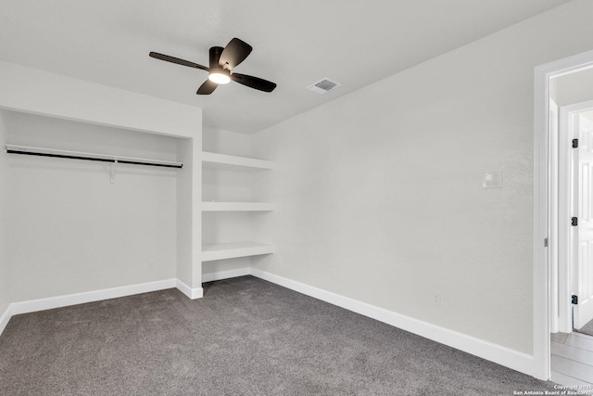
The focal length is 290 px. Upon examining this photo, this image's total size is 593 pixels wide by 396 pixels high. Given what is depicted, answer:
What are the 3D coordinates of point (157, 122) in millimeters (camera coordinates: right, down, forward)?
(-1711, -927, 3582)

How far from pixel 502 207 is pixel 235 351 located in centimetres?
242

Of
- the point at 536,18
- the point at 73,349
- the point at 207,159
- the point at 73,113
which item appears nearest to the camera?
the point at 536,18

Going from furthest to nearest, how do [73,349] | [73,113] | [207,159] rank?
[207,159] > [73,113] > [73,349]

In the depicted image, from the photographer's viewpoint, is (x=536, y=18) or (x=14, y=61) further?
(x=14, y=61)

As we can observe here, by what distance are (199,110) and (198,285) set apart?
7.60 ft

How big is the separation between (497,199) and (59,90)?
13.8ft

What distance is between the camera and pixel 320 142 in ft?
12.5

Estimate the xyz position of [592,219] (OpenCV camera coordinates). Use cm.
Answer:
(324, 23, 318)

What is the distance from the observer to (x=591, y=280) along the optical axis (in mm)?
3150

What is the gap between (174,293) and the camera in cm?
397

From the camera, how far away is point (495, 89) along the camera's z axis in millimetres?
2273

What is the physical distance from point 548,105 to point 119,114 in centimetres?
402

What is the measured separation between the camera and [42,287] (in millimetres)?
3340

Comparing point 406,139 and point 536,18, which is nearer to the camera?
point 536,18

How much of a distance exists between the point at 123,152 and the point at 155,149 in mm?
405

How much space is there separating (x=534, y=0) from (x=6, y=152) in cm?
475

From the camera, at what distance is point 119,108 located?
3320mm

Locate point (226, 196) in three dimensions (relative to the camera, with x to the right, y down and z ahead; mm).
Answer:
(-1188, -31, 4926)

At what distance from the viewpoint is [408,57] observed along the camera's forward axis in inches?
104

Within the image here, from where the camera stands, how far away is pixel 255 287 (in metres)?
4.27

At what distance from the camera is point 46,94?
9.53 ft
